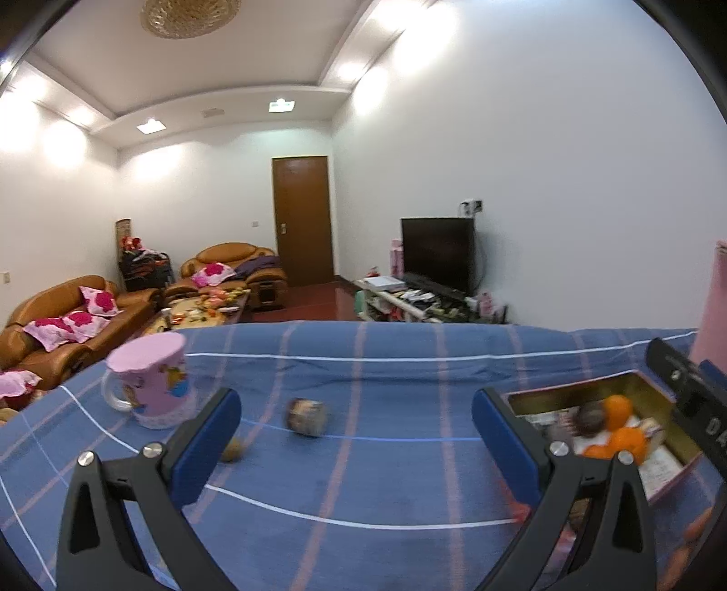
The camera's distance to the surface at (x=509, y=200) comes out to 123 centimetres.
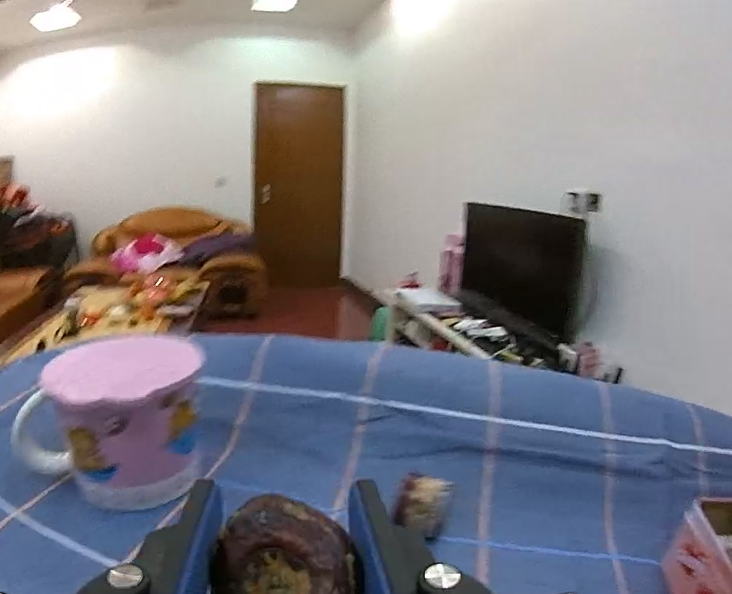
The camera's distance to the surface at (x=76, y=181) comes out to 352 centimetres.
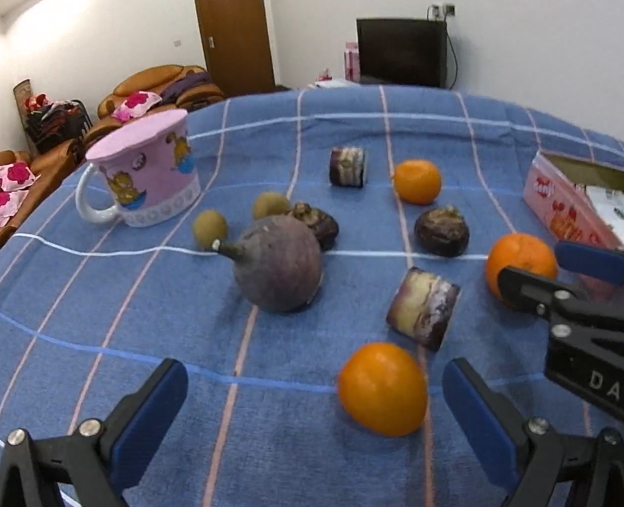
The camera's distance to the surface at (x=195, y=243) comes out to 22 centimetres.
